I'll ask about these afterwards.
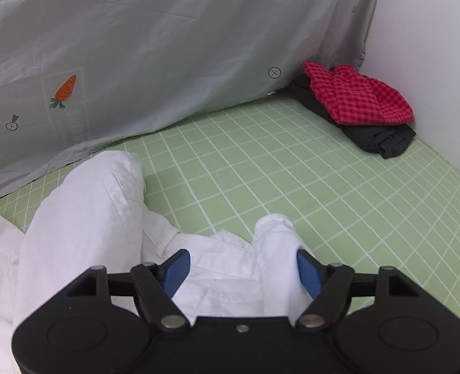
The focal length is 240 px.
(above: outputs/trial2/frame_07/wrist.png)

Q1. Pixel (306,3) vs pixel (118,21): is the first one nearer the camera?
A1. nope

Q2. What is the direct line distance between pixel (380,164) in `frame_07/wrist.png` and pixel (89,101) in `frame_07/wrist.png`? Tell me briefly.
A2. Roughly 559 mm.

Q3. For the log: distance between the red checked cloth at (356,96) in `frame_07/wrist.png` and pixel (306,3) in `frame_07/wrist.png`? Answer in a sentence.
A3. My estimate is 233 mm.

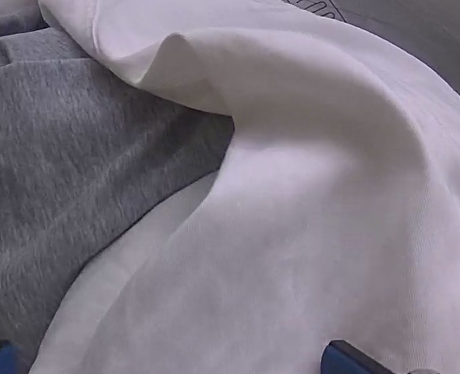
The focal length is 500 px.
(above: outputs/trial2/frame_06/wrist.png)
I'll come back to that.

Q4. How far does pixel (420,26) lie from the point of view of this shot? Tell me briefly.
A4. About 424 mm.

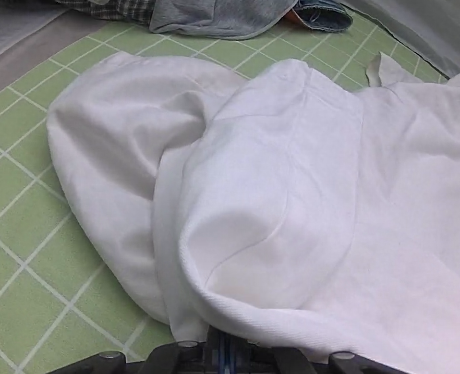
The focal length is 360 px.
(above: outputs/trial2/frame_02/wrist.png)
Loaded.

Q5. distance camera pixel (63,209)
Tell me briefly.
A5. 206 mm from the camera.

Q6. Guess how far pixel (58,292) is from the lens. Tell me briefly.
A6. Approximately 177 mm.

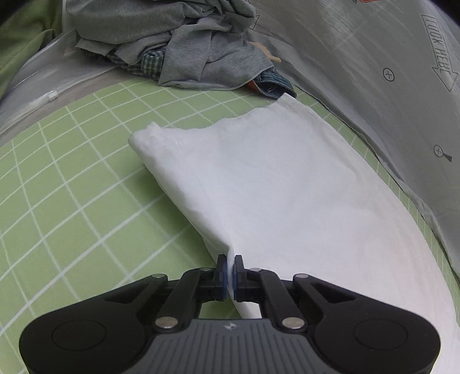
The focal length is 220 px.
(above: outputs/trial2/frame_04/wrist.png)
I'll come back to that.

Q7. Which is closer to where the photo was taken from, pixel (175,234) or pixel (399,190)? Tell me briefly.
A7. Pixel (175,234), it seems.

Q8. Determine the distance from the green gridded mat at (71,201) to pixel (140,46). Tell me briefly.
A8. approx 253 mm

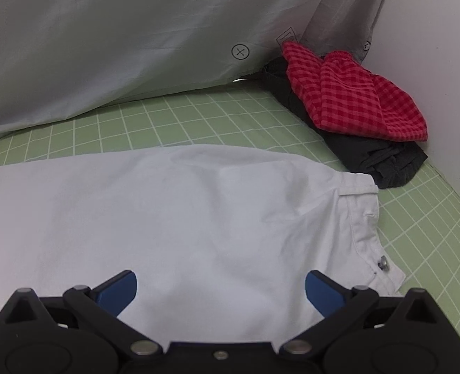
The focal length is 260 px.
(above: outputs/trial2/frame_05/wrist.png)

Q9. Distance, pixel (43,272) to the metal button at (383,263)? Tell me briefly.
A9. approx 305 mm

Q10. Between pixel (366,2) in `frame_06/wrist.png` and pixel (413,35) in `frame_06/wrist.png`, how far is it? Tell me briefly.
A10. Estimated: 53 mm.

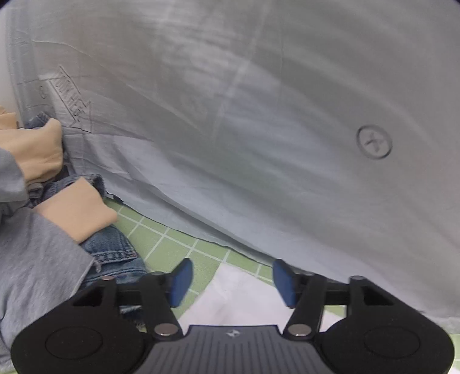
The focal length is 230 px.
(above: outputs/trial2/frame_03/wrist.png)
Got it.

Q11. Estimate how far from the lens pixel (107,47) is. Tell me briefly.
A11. About 187 mm.

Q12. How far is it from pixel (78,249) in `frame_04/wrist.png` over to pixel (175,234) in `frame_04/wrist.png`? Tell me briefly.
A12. Best guess: 86 mm.

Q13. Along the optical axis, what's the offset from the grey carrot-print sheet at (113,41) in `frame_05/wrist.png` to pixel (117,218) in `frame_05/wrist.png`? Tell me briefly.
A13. -78 mm, approximately.

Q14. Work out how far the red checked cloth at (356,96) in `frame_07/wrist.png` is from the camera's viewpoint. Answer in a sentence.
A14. I'd estimate 424 mm.

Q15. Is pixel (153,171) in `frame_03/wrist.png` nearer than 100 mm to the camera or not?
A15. nope

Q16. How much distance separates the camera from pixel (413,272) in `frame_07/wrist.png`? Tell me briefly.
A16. Close to 237 mm.

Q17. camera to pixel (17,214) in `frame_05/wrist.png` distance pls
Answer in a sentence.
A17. I'd estimate 211 mm.

